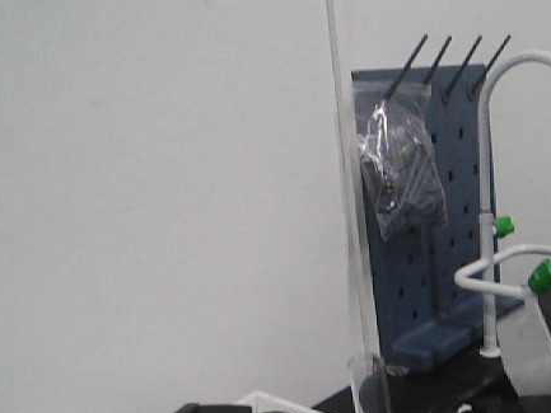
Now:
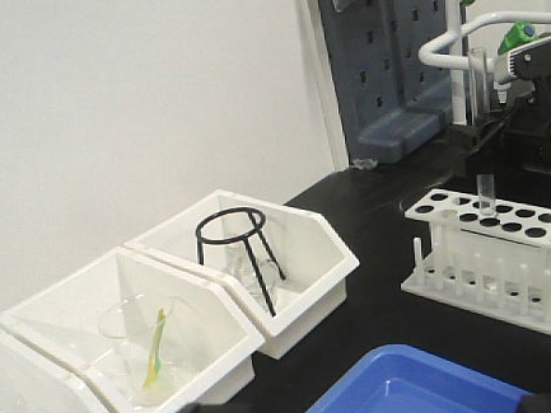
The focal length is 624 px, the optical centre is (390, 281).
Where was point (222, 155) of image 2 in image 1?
[264, 356]
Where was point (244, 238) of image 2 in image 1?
out of view
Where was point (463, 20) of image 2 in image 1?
[496, 250]
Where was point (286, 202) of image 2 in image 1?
[318, 405]
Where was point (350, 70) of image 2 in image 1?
[390, 285]
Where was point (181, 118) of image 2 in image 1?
[233, 322]
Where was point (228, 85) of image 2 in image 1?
[279, 295]
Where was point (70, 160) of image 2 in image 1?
[128, 356]
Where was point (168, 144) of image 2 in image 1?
[218, 344]
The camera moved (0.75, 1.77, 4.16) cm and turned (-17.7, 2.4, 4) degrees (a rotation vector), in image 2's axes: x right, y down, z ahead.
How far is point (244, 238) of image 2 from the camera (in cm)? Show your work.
Match in image 1: out of view, so can't triangulate
Depth by eye: about 68.6 cm
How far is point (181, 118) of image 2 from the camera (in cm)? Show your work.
Match in image 1: (233, 322)
Lens distortion: small
Without the rotation = (233, 322) rotated by (17.7, -2.4, -4) degrees = (197, 138)
Disparity in y = 138 - 118 = 20 px
Pixels from centre = 138 - 281 = -143 px
Depth = (focal length * move down - pixels from centre * move ahead) / disparity = (624 * 1.77 - (-143) * 4.16) / 20 = (1104.48 - (-594.88)) / 20 = 1699.36 / 20 = 85.0 cm
